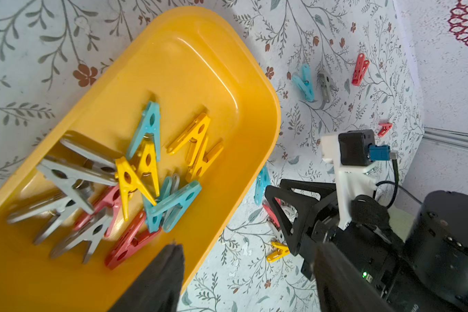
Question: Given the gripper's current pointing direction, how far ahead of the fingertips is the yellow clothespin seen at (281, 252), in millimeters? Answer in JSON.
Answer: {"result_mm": 205}

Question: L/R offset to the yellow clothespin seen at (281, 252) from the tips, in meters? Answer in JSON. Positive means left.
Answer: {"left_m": -0.047}

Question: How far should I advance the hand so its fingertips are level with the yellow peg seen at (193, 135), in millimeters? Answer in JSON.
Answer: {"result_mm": 154}

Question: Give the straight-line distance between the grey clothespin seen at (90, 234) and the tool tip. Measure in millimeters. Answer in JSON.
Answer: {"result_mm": 179}

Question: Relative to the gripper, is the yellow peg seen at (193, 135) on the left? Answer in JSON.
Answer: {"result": true}

